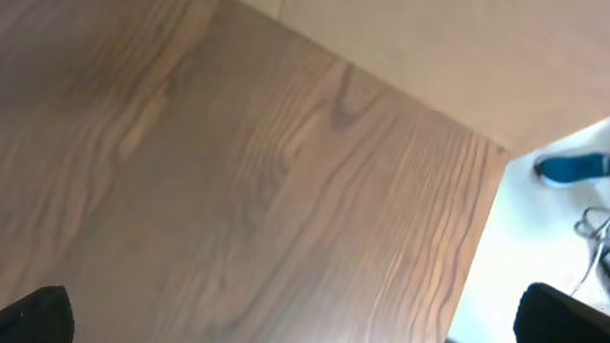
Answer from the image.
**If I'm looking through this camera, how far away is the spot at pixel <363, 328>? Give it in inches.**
It's about 19.1 in away.

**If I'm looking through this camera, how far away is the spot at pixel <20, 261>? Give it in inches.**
It's about 17.1 in away.

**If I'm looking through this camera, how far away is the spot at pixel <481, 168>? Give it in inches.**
It's about 22.6 in away.

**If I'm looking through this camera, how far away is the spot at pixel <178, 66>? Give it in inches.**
It's about 20.9 in away.

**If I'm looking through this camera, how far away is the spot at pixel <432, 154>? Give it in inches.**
It's about 22.2 in away.

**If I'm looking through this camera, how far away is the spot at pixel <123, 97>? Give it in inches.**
It's about 19.9 in away.

